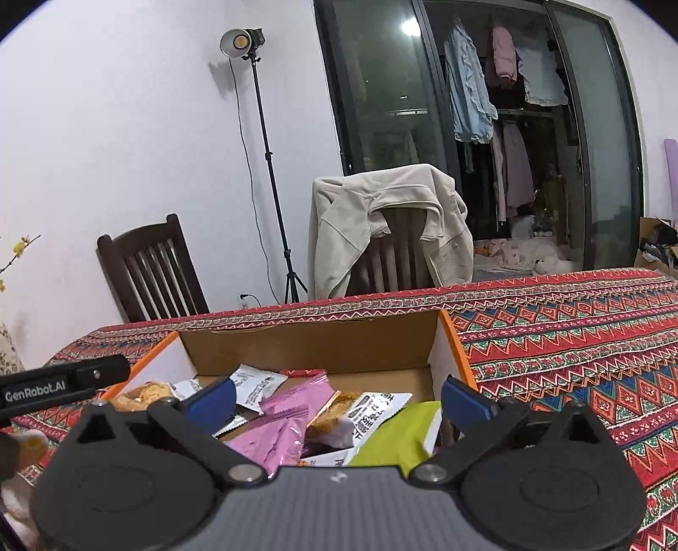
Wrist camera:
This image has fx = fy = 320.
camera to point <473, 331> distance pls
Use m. around 0.390 meters
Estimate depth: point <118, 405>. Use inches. around 7.8 inches
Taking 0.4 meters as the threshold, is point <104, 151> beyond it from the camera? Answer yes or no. yes
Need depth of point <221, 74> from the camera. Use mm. around 1343 millimeters
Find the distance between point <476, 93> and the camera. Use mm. around 1816 millimeters
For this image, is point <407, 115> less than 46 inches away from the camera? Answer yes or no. no
